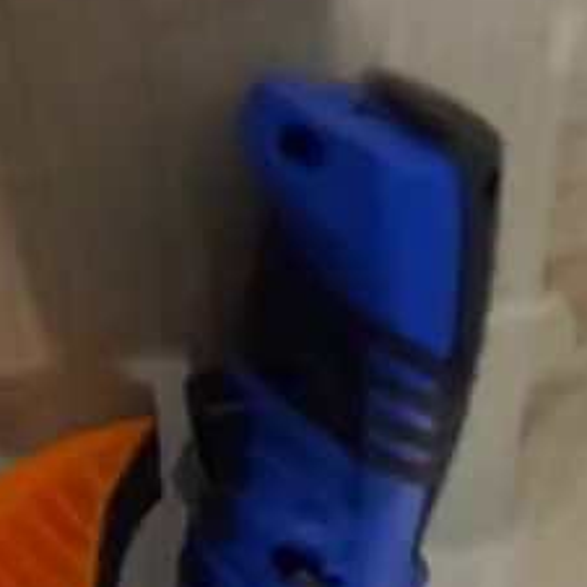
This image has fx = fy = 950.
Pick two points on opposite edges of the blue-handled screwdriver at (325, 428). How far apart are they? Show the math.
Physical size ≈ 5.1 cm
Edges: (188, 401), (453, 455)
Apparent size = √((453 - 188)² + (455 - 401)²) = 270 px
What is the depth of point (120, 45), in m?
0.156
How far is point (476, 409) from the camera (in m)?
0.231
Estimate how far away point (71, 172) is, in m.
0.167
